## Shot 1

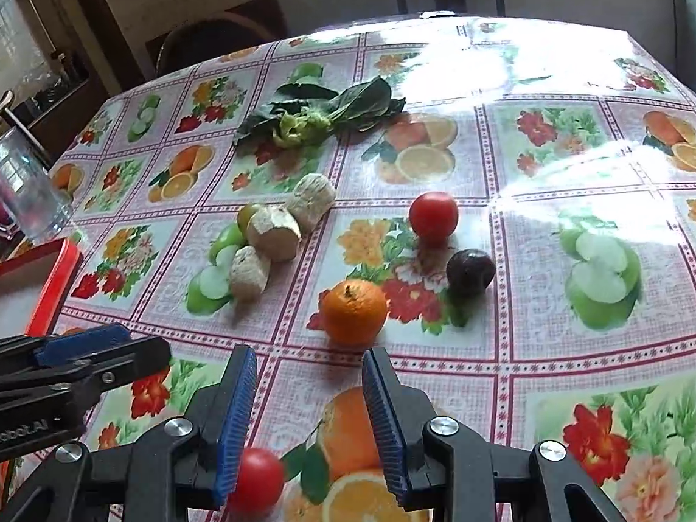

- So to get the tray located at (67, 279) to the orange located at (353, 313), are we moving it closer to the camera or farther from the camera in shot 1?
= closer
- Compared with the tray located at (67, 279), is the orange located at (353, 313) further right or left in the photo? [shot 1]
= right
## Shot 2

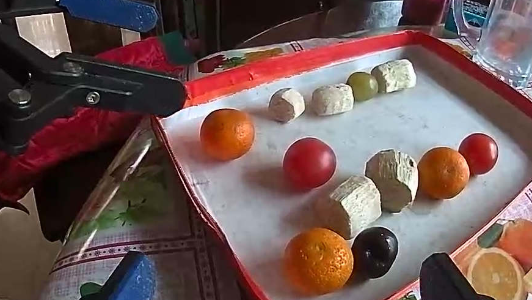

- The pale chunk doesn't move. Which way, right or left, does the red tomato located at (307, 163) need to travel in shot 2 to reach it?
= right
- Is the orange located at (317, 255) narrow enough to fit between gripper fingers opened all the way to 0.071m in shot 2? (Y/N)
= Y.
